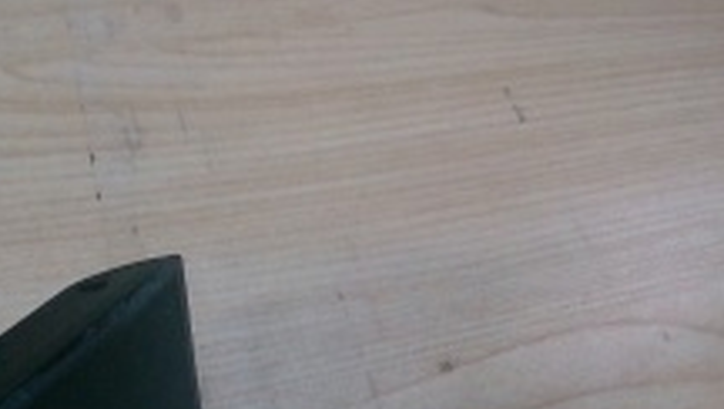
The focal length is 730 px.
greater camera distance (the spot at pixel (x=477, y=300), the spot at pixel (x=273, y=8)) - The spot at pixel (x=273, y=8)
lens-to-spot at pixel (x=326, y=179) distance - 17 cm
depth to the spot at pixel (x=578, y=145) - 18 cm
